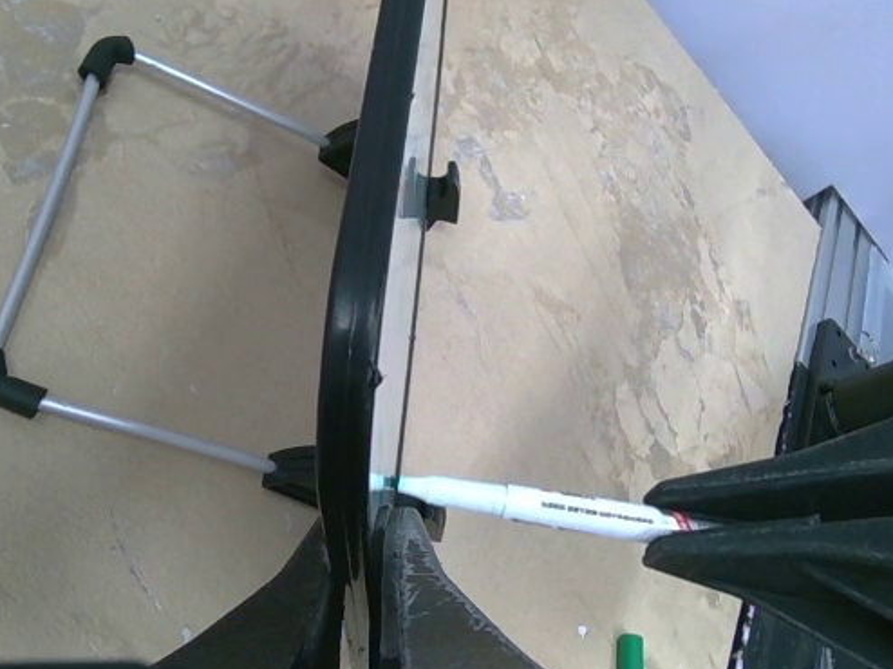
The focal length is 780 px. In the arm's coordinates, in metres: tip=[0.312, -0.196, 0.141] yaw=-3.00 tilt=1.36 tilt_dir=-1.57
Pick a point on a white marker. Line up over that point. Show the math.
White marker: pixel (615, 519)
Spot straight below the gripper: (160, 635)
Offset right in the picture: about 0.082 m
Offset up in the picture: about 0.021 m
Picture right, in the arm's axes = (cos(yaw), sin(yaw)) = (cos(-3.00), sin(-3.00)) = (-0.990, -0.141)
Picture up, in the arm's axes = (-sin(yaw), cos(yaw)) = (0.141, -0.990)
Move = offset right * picture right + offset up * picture up = 0.082 * (-0.990, -0.141) + 0.021 * (0.141, -0.990) = (-0.078, -0.032) m
Target = tip + move = (0.312, -0.196) + (-0.078, -0.032) = (0.234, -0.228) m
Length of the move = sqrt((-0.078)^2 + (-0.032)^2) = 0.084 m
Lined up to begin with (within 0.02 m)? 0.084 >= 0.02, so no
